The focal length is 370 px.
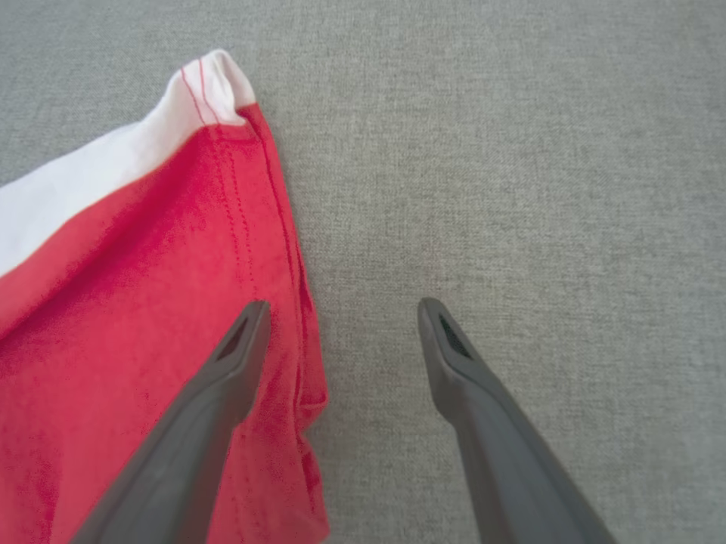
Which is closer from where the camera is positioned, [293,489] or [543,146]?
[293,489]

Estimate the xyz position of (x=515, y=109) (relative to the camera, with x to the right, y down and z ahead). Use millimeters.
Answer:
(55, -58, 137)

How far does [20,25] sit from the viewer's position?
0.189 metres

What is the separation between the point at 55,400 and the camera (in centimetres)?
11.7

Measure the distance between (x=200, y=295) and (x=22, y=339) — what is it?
6.6cm

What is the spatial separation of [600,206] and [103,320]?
17.4 cm

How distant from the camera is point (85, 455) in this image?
110mm

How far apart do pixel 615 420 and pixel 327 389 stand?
8.7cm

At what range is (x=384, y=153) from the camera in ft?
0.448

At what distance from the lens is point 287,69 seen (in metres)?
0.154

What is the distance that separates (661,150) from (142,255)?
0.609 ft

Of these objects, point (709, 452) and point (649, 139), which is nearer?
point (709, 452)

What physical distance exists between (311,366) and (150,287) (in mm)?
65

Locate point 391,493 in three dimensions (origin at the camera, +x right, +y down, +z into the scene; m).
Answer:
(0.009, 0.067, 0.105)

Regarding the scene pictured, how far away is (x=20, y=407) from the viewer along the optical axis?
0.117 metres

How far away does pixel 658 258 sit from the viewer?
0.117m

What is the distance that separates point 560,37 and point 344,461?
0.174m

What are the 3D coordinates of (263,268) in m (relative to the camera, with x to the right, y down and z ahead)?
(-0.034, -0.001, 0.127)

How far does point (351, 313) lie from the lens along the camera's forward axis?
0.120 m

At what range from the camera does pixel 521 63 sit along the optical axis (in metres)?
0.144
